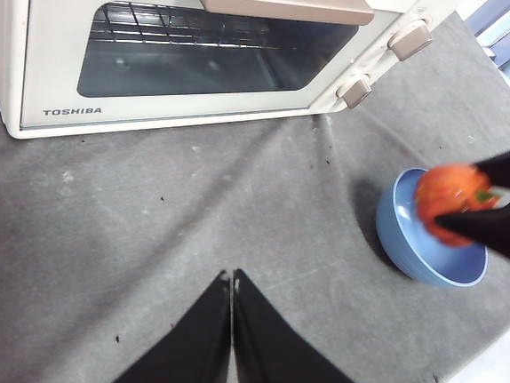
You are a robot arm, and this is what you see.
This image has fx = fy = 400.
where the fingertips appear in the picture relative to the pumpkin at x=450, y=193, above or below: Below.
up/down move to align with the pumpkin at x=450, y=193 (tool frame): 2.3 inches down.
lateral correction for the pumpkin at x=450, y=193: 7.5 inches to the right.
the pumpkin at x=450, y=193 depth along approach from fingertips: 8.4 inches.
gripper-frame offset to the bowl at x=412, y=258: 7.2 inches to the right, then 5.6 inches down, then 9.6 inches forward.
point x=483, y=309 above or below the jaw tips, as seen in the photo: Below.
